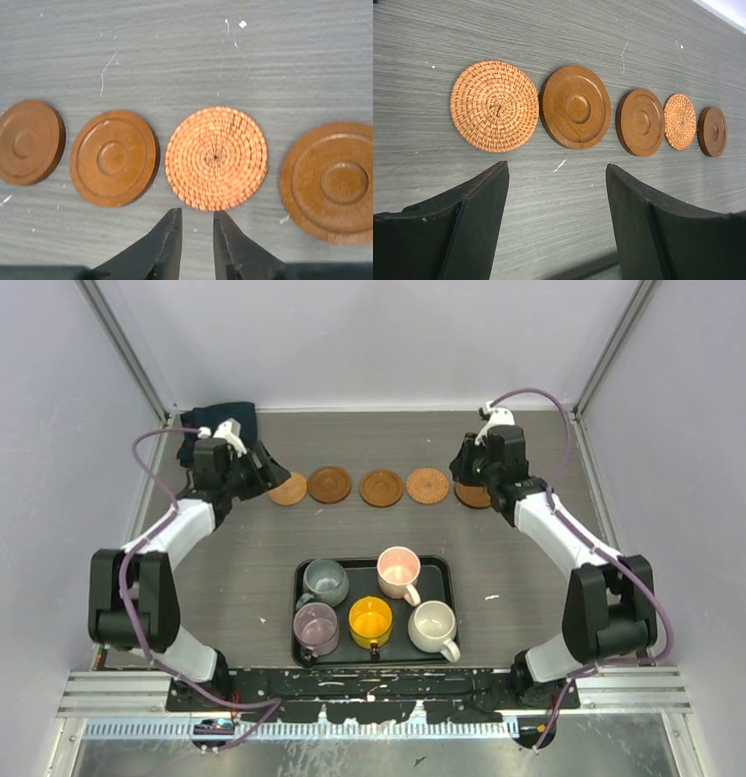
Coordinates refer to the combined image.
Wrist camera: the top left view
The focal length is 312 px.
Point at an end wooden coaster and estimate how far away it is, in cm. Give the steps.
Location: (346, 181)
Opposite edges: (347, 122), (347, 244)
Size in pixels = 244 - 122 = 122 px
Physical size ≈ 10.7 cm
Distance from the camera = focal length × physical size / size in pixels = 312 × 10.7 / 122 = 27.4 cm
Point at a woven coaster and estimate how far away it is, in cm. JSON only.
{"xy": [216, 157], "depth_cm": 31.3}
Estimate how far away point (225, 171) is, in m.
0.31
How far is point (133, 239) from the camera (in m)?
0.33
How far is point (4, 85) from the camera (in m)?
0.42
